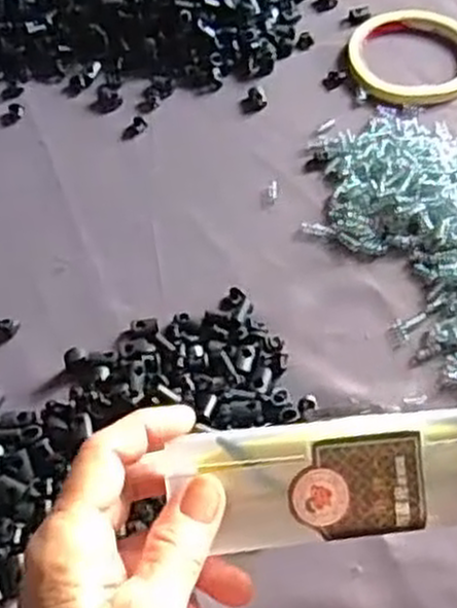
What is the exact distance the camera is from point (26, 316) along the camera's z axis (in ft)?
1.431

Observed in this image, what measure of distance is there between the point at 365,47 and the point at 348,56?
2.6 centimetres

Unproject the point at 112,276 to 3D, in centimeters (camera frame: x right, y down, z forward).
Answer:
(-6.4, -1.6, 45.4)

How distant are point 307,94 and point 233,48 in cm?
6.0

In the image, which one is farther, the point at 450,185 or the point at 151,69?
the point at 151,69

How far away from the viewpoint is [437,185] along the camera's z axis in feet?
1.568

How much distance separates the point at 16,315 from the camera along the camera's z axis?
43.6 cm

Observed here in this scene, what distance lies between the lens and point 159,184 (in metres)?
0.495

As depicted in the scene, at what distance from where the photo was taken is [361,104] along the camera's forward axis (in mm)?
538

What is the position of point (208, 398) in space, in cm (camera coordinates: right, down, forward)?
(-0.9, 4.5, 40.0)

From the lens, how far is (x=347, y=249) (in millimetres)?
470

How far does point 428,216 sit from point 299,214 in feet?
0.249

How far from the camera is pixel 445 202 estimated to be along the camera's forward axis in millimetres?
474

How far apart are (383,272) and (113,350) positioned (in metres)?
0.159

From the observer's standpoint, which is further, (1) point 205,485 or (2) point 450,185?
(2) point 450,185

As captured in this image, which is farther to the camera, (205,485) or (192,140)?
(192,140)

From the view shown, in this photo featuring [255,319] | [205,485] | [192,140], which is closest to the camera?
[205,485]

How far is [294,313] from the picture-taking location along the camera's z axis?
0.446 metres

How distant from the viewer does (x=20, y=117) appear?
517 mm

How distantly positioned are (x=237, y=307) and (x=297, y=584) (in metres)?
0.145

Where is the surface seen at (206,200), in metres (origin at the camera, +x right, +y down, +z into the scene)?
(-0.013, -0.064, 0.490)

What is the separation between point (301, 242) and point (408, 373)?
100 millimetres

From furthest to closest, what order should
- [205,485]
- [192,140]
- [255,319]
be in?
1. [192,140]
2. [255,319]
3. [205,485]
